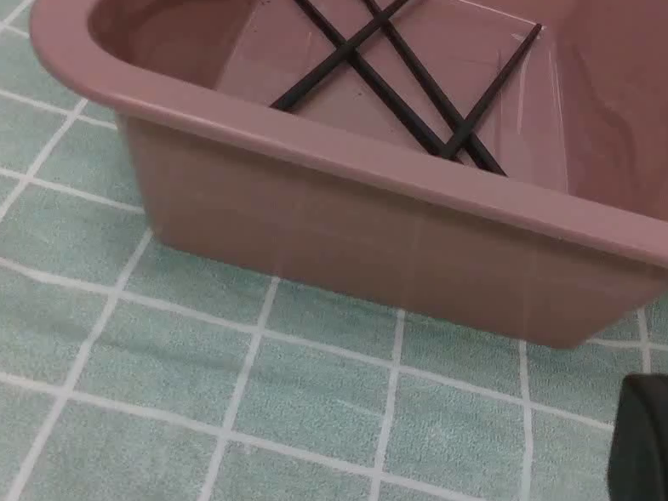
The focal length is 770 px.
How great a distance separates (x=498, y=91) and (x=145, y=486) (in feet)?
0.850

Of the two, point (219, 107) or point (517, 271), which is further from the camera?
point (517, 271)

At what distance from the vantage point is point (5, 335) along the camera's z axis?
237 mm

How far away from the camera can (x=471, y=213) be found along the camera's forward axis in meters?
0.198

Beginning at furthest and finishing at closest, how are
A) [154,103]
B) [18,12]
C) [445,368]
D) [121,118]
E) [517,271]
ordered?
[18,12] → [445,368] → [517,271] → [121,118] → [154,103]

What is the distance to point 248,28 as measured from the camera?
1.233ft

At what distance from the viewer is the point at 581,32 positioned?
0.402 meters

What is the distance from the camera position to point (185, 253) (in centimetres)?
27.2

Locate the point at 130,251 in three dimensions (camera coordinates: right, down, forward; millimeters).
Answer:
(-70, 0, 269)

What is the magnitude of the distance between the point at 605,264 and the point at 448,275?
4.9 cm

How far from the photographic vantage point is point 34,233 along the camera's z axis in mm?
265

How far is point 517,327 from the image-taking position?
27.3 centimetres

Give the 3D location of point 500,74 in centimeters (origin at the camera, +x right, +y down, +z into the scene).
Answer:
(8.7, -9.2, 39.4)

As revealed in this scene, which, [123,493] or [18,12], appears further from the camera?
[18,12]

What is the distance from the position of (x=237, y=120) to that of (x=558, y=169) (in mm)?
210

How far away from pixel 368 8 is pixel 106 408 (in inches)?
10.55

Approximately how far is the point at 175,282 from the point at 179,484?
7.1 centimetres

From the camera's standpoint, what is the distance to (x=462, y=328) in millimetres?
279

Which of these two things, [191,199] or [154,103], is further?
[191,199]

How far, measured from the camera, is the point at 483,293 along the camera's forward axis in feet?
0.835

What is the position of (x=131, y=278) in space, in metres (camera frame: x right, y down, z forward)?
(-0.067, 0.009, 0.261)

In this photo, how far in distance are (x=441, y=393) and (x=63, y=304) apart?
12.5 centimetres

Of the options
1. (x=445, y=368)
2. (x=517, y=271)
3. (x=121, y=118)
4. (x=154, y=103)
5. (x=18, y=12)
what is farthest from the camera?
(x=18, y=12)
